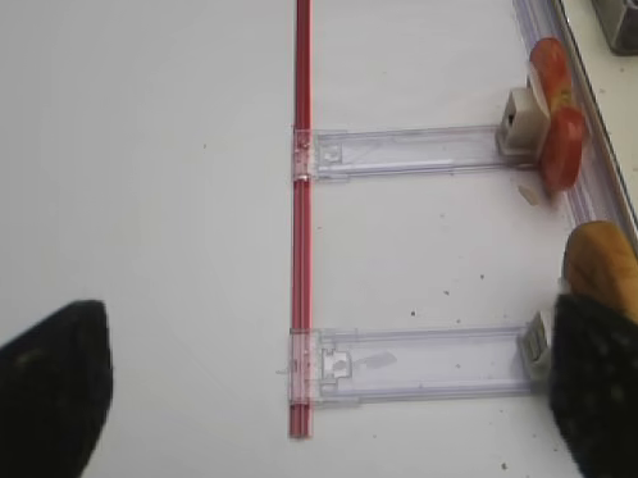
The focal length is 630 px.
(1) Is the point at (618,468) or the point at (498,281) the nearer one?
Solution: point at (618,468)
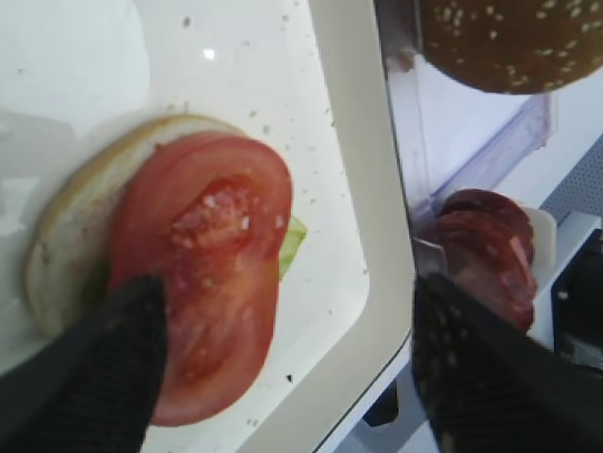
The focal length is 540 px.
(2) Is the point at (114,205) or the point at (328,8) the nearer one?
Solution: point at (114,205)
